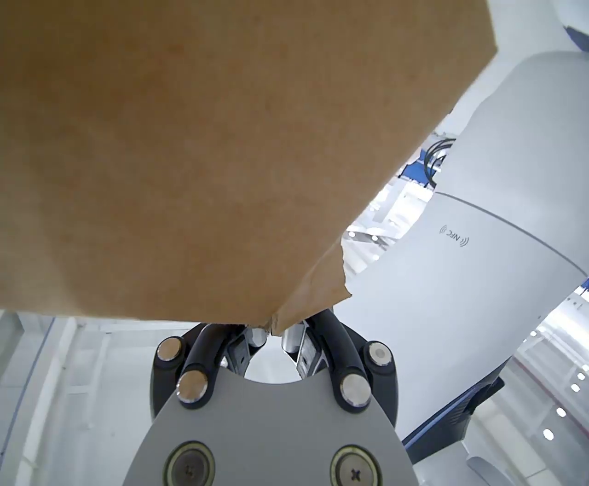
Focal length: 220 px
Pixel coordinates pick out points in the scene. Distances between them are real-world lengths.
Distance (the point at (437, 234), the point at (76, 373)): 144.3 in
distance from the point at (109, 383) to the point at (394, 257): 130.8 in
the point at (315, 330) ↔ the point at (500, 214) distance: 11.4 in
depth reading for the point at (500, 214): 9.0 in
the point at (394, 257) camera depth: 13.9 in
depth of the point at (109, 383): 94.7 in
